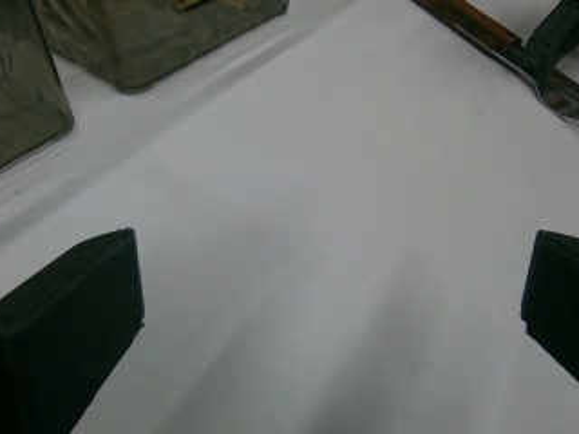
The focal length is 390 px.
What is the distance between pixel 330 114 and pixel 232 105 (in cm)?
5.3

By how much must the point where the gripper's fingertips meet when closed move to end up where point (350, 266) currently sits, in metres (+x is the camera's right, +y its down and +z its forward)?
(0.012, 0.013, 0.042)

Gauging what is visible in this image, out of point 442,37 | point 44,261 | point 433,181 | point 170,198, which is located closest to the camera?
point 44,261

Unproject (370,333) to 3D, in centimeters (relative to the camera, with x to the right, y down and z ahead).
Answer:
(2.8, 4.1, 13.7)

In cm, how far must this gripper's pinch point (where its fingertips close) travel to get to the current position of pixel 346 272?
4.4

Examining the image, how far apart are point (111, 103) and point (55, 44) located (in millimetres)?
51

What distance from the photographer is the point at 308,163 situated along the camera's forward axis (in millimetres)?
187

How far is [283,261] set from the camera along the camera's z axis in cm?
15.2

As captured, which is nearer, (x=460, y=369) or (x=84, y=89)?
(x=460, y=369)

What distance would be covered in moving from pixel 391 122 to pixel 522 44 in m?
0.17

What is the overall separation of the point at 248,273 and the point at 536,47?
24.7 centimetres

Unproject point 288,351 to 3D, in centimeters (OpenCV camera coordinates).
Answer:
(0.0, 4.5, 13.0)

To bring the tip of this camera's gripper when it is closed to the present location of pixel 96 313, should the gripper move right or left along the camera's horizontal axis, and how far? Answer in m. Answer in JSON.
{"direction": "left", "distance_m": 0.047}

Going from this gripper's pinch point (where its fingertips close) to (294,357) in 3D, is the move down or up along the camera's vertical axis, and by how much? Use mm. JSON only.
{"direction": "down", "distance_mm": 40}

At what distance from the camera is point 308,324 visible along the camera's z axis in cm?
13.7

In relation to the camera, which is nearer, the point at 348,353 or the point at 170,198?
the point at 348,353

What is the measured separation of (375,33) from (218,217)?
0.20m

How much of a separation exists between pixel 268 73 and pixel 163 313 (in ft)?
0.51

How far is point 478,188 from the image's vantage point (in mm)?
191

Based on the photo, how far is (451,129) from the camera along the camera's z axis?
21.9 centimetres

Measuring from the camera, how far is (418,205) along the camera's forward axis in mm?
179

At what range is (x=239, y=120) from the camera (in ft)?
0.66

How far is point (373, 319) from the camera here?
0.14m

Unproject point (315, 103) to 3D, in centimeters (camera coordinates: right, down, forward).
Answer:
(1.5, -6.3, 21.7)

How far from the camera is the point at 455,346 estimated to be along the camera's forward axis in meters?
0.14

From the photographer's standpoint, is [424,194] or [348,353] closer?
[348,353]

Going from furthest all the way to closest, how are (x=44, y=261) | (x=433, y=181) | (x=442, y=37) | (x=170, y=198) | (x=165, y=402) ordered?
(x=442, y=37), (x=433, y=181), (x=170, y=198), (x=44, y=261), (x=165, y=402)
